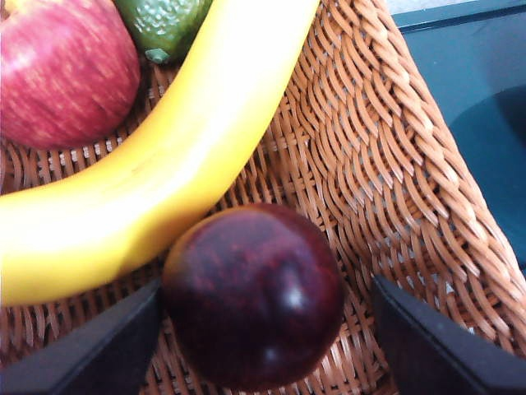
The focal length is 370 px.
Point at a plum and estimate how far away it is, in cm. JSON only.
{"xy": [253, 297], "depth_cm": 9.8}
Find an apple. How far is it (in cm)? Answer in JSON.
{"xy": [66, 69], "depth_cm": 12.5}
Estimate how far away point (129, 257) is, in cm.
12.8
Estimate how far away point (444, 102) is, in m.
0.204
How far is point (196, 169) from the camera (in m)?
0.132
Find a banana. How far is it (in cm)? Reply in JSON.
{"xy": [157, 157], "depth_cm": 13.2}
